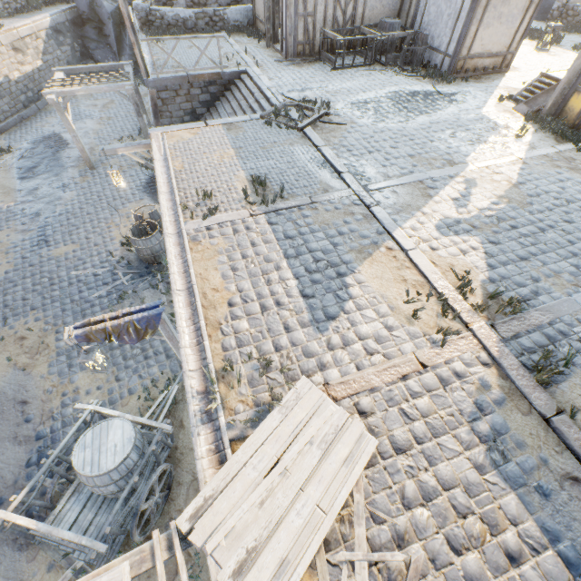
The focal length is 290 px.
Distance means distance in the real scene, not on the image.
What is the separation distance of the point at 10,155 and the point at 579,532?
71.4 ft

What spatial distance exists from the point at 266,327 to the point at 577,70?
11343mm

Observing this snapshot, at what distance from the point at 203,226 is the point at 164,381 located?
162 inches

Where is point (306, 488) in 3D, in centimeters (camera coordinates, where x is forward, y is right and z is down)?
(313, 17, 214)

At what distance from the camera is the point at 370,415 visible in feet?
12.3

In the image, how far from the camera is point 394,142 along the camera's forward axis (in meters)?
8.32

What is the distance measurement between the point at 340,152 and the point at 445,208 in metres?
3.17

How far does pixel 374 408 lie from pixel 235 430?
1804mm

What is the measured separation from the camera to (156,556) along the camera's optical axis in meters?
2.75

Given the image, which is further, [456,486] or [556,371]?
[556,371]

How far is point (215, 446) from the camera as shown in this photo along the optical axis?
3502 mm

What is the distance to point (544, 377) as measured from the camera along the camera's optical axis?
392cm

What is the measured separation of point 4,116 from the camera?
1545cm

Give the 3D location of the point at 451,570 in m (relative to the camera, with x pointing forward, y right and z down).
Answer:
(2.87, 1.59, 2.77)

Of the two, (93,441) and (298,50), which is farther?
(298,50)

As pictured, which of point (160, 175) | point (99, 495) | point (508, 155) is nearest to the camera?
point (99, 495)

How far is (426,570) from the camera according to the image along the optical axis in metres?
2.87

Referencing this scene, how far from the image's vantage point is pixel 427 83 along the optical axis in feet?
37.1

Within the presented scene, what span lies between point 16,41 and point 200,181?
61.6ft

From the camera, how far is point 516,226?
20.0 feet

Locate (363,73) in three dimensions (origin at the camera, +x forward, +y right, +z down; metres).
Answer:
(11.95, 3.00, -8.94)

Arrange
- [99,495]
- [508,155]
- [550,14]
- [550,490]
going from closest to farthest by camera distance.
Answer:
[550,490], [99,495], [508,155], [550,14]

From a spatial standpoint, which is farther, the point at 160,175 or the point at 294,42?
the point at 294,42
